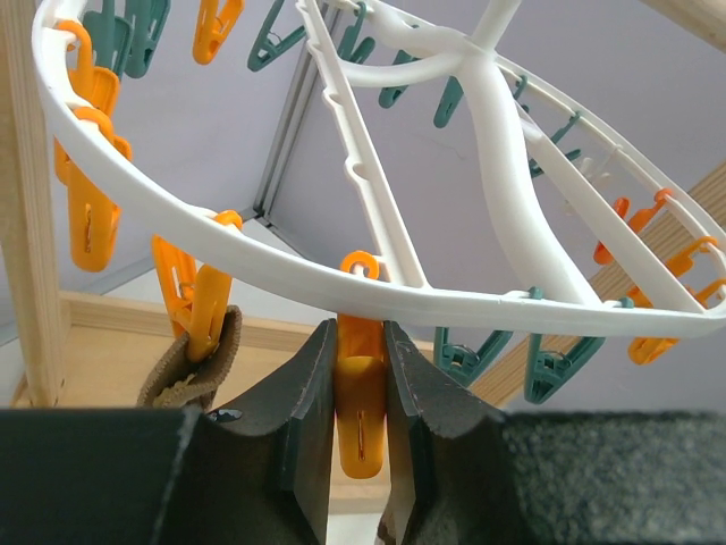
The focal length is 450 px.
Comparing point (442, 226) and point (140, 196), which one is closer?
point (140, 196)

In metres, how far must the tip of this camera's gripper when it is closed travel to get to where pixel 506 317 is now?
0.051

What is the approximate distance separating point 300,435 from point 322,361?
0.165ft

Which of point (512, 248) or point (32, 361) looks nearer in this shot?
point (512, 248)

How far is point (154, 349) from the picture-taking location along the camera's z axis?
1.873ft

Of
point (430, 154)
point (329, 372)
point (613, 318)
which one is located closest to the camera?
point (329, 372)

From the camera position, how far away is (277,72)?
690 mm

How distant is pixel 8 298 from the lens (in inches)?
20.34

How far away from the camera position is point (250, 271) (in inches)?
4.65

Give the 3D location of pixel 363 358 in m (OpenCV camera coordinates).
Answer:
(-0.001, 0.022, 0.126)

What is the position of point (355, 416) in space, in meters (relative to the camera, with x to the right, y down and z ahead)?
(-0.003, 0.039, 0.128)

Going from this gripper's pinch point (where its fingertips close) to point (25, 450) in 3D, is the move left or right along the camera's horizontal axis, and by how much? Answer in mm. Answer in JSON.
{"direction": "left", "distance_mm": 23}

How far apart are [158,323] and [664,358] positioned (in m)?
0.710

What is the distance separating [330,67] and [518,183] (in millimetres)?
111

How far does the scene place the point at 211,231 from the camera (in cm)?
11.5

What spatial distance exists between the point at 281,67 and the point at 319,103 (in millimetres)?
87

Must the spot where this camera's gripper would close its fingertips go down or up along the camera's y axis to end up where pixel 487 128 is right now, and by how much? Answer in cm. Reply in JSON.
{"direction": "up", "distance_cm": 9.5}

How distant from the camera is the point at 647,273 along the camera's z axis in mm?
228

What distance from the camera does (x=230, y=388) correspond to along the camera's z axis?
0.579m

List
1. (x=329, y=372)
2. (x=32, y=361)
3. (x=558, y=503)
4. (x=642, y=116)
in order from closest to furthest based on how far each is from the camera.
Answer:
1. (x=558, y=503)
2. (x=329, y=372)
3. (x=32, y=361)
4. (x=642, y=116)

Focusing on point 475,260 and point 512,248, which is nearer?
point 512,248

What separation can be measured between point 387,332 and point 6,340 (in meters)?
0.573

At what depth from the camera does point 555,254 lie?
0.623ft

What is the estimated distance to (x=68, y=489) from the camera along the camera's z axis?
0.101 ft

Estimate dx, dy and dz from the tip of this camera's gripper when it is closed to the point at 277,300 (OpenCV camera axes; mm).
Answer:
(-142, 16, 574)

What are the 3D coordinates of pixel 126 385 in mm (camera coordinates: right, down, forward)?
(-285, 126, 525)

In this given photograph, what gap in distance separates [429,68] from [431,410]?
23.0 cm
